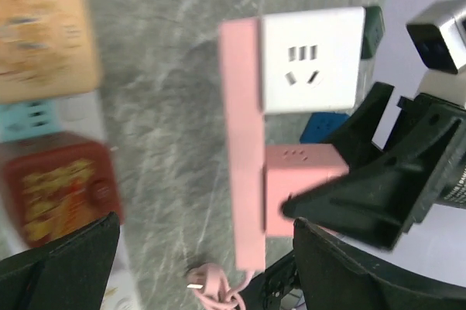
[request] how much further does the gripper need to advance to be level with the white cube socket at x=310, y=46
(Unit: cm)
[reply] approximately 9.7 cm
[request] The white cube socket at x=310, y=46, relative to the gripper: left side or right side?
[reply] right
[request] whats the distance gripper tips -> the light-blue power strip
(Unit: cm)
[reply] approximately 13.5 cm
